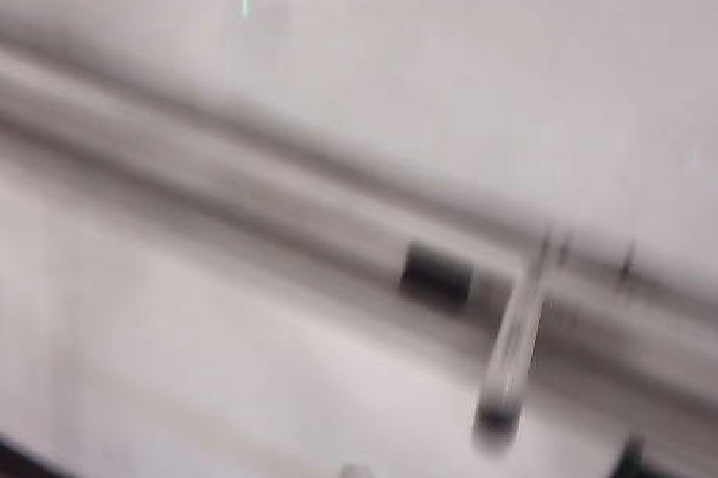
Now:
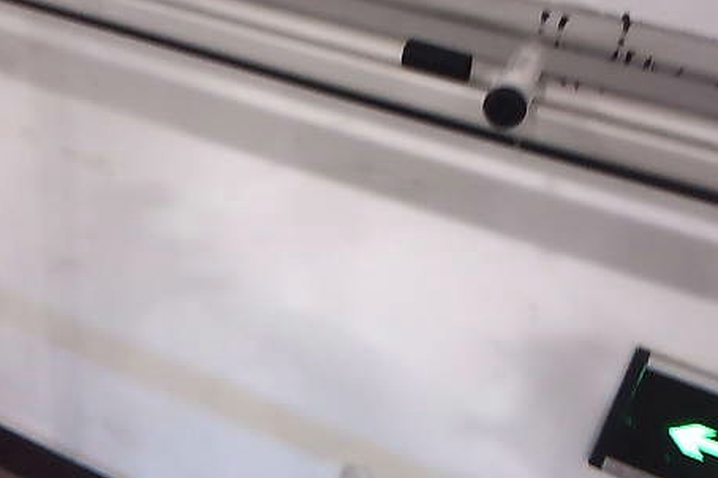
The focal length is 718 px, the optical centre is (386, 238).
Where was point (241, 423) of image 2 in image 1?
[237, 465]
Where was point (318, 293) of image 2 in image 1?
[318, 357]
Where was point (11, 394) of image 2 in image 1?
[13, 413]
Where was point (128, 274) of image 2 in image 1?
[131, 319]
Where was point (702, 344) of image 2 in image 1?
hidden
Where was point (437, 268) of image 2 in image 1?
hidden
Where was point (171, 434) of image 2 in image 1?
[168, 467]
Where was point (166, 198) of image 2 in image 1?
[170, 254]
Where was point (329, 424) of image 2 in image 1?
[324, 477]
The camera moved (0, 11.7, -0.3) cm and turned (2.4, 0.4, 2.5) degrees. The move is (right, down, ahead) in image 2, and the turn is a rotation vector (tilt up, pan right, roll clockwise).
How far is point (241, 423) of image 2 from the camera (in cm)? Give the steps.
Same point in image 1: (237, 465)
Lens distortion: small
With the camera's turn undone = (237, 465) rotated by (-2.4, -0.4, -2.5) degrees = (240, 505)
Disparity in y = 505 - 423 = 82 px
Pixels from centre = 505 - 238 = 267 px
Depth = (focal length * move down - pixels from centre * move ahead) / disparity = (718 * 11.7 - 267 * (-0.3)) / 82 = (8400.6 - (-80.1)) / 82 = 8480.7 / 82 = 103.4 cm
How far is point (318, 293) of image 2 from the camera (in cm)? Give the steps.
Same point in image 1: (318, 357)
Lens distortion: small
With the camera's turn undone = (318, 357) rotated by (-2.4, -0.4, -2.5) degrees = (318, 391)
Disparity in y = 391 - 293 = 98 px
Pixels from centre = 391 - 238 = 153 px
Depth = (focal length * move down - pixels from centre * move ahead) / disparity = (718 * 11.7 - 153 * (-0.3)) / 98 = (8400.6 - (-45.9)) / 98 = 8446.5 / 98 = 86.2 cm
